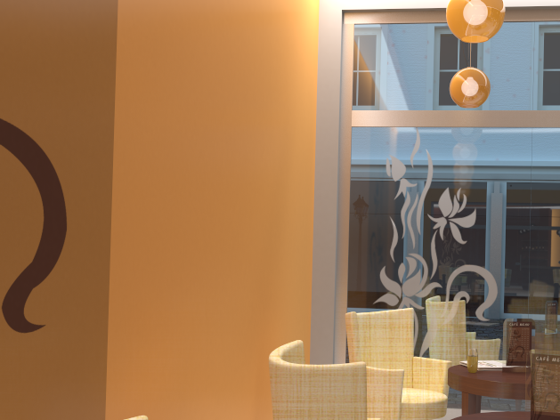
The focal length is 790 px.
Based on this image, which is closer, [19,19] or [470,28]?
[19,19]

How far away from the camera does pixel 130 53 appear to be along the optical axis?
3060mm

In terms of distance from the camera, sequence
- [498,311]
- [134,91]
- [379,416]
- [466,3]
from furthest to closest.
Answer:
[498,311] > [379,416] > [466,3] > [134,91]

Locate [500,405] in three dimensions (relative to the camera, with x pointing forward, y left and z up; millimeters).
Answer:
(6463, -1856, -1644)

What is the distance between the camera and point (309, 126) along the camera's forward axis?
21.6 feet

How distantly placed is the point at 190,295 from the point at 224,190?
0.73m

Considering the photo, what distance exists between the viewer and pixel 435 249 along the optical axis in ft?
21.9

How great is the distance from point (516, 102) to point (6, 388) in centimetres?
532

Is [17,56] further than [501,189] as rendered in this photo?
No

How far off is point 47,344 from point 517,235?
16.0ft

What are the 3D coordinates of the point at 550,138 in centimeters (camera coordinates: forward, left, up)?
(651, -227, 61)

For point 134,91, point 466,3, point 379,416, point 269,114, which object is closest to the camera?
point 134,91

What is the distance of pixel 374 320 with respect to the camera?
5.47 m

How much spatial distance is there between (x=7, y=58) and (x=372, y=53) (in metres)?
4.97

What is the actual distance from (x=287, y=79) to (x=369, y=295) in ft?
6.89

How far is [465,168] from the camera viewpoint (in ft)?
21.8

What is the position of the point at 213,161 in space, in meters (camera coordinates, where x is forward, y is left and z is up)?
(4.06, 0.34, 0.24)

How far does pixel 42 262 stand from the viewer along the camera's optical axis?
244 centimetres

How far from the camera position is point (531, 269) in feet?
21.2

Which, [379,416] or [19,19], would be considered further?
[379,416]

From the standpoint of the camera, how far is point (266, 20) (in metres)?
5.11

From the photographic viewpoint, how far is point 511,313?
649 centimetres

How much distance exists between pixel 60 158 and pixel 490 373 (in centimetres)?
315
